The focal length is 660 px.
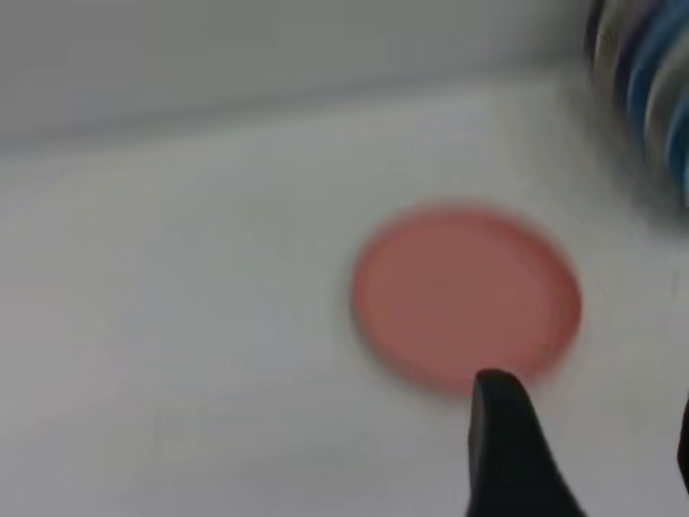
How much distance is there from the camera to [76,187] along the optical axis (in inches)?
27.08

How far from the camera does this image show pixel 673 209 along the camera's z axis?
0.66 m

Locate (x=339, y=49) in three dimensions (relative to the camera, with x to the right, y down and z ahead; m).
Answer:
(-0.014, -0.246, 0.748)

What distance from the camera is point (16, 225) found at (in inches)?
25.79

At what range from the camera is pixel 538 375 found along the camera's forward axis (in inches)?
21.17

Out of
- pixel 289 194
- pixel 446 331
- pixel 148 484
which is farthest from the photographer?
pixel 289 194

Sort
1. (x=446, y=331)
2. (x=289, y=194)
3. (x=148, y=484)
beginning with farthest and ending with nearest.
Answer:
(x=289, y=194) > (x=446, y=331) > (x=148, y=484)

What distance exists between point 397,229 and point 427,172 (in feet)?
0.31

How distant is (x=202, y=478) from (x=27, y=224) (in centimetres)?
33.4

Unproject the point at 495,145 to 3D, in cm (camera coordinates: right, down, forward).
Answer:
(15.7, -13.2, 72.2)

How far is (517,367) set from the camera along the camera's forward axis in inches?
21.36

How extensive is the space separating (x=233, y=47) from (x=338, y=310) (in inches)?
12.99

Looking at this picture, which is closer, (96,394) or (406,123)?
(96,394)

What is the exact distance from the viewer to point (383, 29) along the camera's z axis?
0.74 m

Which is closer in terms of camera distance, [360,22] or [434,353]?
[434,353]

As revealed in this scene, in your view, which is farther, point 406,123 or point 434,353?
point 406,123

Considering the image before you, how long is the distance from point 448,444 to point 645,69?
1.300ft

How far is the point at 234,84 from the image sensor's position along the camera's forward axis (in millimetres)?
754

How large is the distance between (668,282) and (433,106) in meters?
0.33

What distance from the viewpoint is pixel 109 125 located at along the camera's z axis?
75.6 cm

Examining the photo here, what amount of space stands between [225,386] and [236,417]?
0.03 meters

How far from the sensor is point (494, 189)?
0.68 m

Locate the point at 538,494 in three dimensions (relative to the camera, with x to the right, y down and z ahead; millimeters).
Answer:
(24, 29, 84)
